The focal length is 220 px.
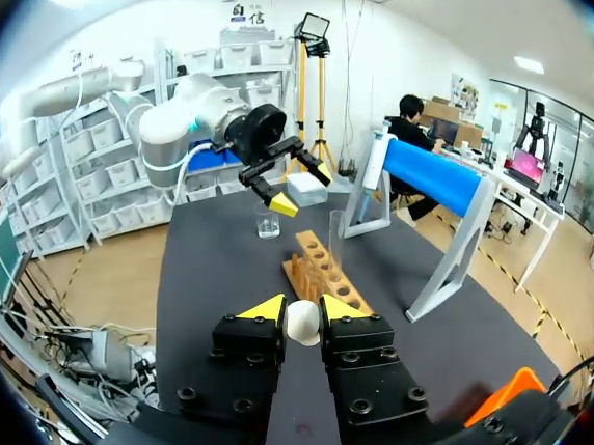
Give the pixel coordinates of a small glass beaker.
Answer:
[267, 225]

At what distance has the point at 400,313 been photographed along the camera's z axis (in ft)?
1.177

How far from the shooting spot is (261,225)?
0.551m

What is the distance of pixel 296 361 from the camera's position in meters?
0.302

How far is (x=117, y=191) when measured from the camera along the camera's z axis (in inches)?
61.06

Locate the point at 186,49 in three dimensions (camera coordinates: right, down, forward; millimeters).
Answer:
(-1152, -1751, 1490)

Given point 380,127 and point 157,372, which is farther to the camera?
point 380,127

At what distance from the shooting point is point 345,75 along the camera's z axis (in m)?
2.201

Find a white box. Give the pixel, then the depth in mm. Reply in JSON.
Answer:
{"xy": [307, 188], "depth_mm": 678}

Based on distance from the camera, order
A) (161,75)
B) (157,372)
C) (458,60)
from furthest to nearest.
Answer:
(458,60), (161,75), (157,372)

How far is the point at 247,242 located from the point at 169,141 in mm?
327

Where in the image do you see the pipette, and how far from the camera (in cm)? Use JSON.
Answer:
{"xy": [375, 173], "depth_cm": 41.8}

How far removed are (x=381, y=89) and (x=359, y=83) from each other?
381 millimetres

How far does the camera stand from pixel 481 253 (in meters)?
1.454

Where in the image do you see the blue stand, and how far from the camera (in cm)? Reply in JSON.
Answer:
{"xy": [430, 177], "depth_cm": 31.5}

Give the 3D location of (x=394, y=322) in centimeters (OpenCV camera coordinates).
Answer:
(17.8, 18.6, 34.7)

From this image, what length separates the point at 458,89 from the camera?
2764mm

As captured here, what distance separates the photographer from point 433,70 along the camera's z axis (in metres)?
2.441

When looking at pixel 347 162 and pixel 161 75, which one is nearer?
pixel 161 75

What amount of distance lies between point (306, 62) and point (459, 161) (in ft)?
6.204

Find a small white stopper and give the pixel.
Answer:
[302,323]

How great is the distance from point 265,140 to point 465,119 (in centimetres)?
502.5
